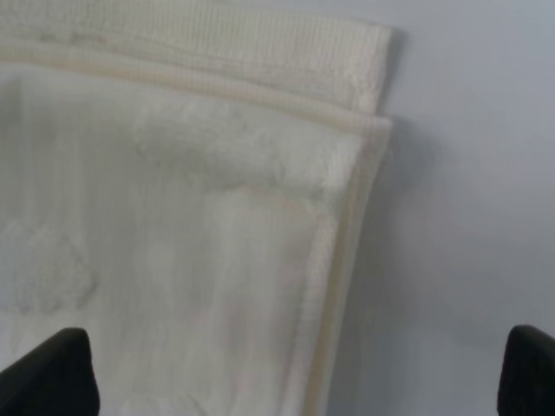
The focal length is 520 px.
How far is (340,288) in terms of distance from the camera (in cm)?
15.3

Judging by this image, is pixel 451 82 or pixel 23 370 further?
pixel 451 82

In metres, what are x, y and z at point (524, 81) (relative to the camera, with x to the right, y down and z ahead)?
(0.064, -0.034, 0.137)

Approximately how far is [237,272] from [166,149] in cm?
4.1

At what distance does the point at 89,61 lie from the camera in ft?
0.481

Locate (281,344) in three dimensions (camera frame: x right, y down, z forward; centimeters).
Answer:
(0.1, 3.9, 15.5)

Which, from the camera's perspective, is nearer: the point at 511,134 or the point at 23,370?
the point at 23,370

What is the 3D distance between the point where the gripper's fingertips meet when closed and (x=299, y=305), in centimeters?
3.2

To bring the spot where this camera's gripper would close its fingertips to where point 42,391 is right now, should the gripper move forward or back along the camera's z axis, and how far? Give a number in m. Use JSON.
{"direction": "back", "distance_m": 0.023}

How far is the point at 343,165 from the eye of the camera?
136 mm

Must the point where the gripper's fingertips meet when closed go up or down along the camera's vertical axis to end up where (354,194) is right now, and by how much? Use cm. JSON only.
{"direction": "up", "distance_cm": 3.6}

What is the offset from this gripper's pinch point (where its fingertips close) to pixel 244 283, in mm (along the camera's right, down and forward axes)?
(-14, -10, 33)

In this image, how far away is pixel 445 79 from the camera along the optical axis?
5.50 inches

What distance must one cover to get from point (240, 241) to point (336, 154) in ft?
0.124

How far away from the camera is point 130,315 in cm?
16.3

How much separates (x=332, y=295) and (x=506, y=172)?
2.33 inches

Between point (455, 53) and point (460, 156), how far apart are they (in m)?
0.027

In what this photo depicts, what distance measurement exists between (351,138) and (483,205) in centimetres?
4.3

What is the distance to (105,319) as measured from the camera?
0.540 feet

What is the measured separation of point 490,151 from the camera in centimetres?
14.3

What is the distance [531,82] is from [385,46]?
1.53 inches

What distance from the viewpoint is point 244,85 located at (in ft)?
0.467

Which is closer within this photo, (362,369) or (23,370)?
(23,370)

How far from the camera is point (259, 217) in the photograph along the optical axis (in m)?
0.147

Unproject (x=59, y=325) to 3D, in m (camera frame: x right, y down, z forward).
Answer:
(-0.069, 0.036, 0.168)
